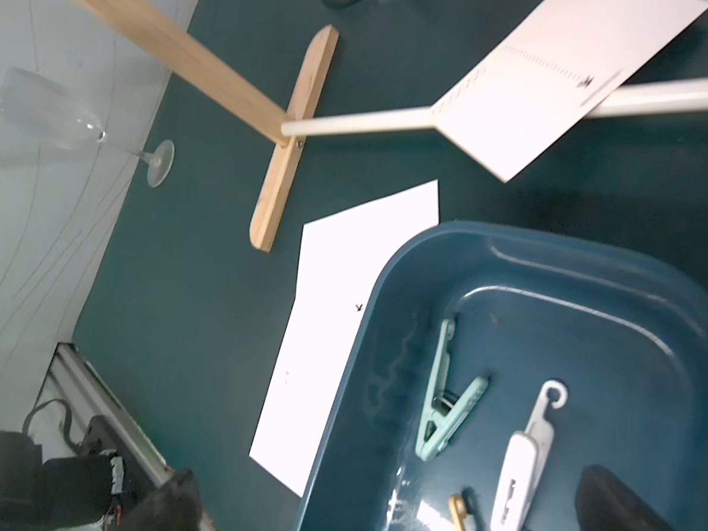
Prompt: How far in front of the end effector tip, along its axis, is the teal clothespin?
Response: About 11.7cm.

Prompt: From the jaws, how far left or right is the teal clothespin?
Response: Estimate: 3.5cm to the right.

